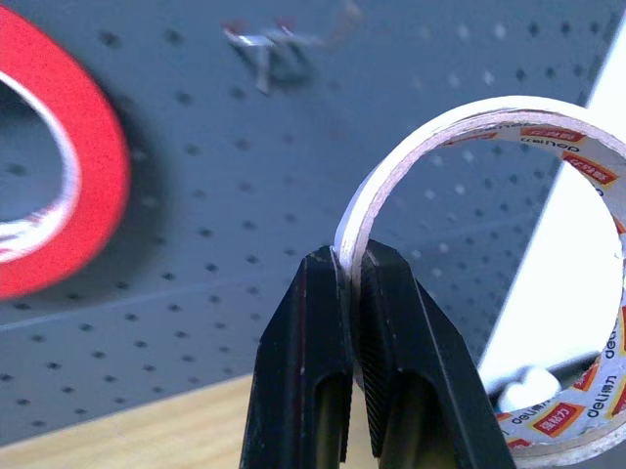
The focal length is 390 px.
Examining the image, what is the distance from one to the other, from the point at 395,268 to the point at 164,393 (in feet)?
0.861

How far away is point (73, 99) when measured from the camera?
155 millimetres

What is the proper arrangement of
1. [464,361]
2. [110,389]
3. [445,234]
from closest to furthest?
1. [464,361]
2. [110,389]
3. [445,234]

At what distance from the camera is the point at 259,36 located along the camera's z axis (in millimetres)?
185

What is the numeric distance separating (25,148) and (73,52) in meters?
0.047

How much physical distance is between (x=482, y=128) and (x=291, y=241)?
0.184 m

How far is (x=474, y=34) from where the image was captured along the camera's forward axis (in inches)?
8.95

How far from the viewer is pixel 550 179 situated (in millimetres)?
317

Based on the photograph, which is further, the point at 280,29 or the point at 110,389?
the point at 110,389

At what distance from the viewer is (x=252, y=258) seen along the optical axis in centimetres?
25.7

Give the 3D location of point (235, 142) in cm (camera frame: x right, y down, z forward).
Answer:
(-4.0, -5.0, 20.9)

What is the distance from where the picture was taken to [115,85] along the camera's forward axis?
176 mm

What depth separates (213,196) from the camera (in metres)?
0.221

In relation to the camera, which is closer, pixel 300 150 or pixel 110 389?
pixel 300 150

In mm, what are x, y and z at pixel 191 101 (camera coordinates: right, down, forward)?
(-58, -66, 190)

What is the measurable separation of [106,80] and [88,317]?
0.146m

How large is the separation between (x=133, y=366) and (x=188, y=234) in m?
0.119

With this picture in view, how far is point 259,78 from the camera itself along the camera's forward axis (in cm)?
19.7

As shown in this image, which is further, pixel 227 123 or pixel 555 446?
pixel 227 123

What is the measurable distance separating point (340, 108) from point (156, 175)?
10.7 cm

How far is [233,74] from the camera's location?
7.56 inches

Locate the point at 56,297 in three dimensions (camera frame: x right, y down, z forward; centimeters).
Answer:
(-14.6, 3.7, 22.0)

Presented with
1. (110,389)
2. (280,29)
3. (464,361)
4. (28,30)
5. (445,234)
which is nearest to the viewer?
(464,361)
